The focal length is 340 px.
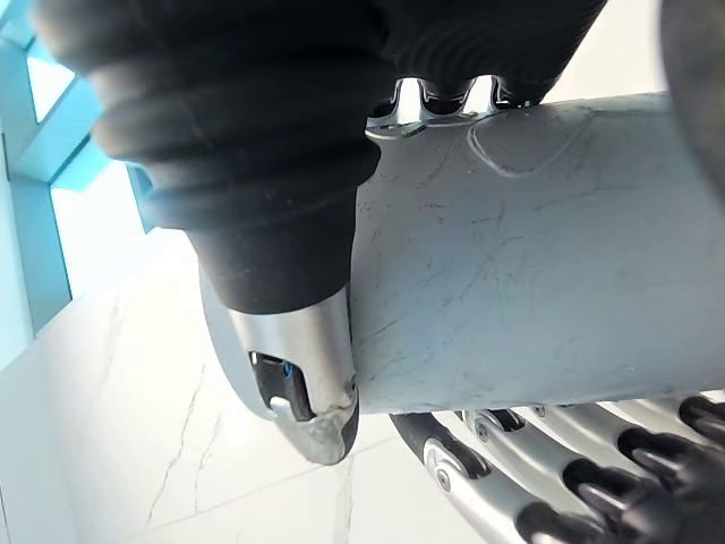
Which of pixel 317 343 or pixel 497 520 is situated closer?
pixel 317 343

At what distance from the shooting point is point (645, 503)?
3.80 inches

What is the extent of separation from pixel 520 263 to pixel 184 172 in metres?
0.070

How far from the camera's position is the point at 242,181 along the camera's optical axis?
5.1cm

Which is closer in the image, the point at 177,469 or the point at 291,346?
the point at 291,346

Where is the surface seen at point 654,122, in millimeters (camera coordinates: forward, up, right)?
(83, 40, 73)

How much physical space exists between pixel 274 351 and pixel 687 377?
0.103 metres

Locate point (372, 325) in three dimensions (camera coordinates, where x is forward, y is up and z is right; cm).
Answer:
(8.1, -0.9, 0.4)

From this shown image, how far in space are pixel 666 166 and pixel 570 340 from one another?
0.046 meters

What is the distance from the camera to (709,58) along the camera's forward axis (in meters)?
0.075

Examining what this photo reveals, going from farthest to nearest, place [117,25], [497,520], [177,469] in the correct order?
1. [177,469]
2. [497,520]
3. [117,25]

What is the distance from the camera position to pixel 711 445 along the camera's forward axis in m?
0.111

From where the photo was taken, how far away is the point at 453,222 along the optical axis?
0.254ft

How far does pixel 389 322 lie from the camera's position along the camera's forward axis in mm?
80

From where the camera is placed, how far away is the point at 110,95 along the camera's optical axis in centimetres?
4.4

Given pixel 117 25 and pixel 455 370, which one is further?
pixel 455 370

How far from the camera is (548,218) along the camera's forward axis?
0.079 meters

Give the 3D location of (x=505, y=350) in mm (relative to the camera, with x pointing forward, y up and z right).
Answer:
(83, -16, 37)

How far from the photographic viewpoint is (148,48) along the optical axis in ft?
0.131

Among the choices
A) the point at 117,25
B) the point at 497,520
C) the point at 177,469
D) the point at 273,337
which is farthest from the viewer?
the point at 177,469

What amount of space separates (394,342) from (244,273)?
3.9 centimetres

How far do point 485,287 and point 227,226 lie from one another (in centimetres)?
5.7

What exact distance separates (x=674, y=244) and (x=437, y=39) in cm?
7.1
